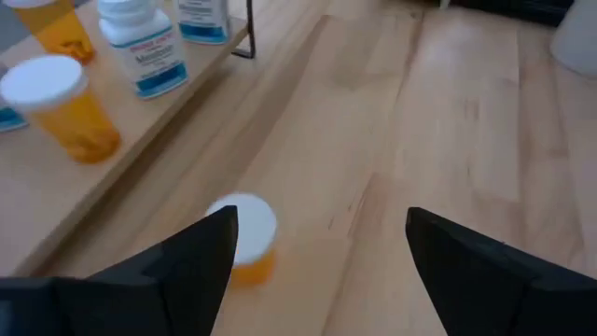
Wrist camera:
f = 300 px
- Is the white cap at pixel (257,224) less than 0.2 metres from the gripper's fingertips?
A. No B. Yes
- B
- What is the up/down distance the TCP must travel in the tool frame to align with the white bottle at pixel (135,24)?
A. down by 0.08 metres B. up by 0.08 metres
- B
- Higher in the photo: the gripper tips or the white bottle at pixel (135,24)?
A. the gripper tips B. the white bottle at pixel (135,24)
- B
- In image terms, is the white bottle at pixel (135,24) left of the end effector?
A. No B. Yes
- B
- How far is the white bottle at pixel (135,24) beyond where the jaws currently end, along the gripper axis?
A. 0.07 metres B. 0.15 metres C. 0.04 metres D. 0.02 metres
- B
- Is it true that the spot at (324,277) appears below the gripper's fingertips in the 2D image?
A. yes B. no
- A
